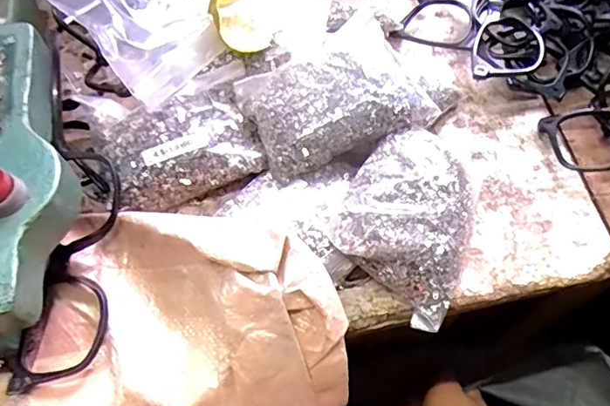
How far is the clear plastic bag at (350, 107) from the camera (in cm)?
33.2
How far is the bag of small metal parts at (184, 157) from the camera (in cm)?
32.9
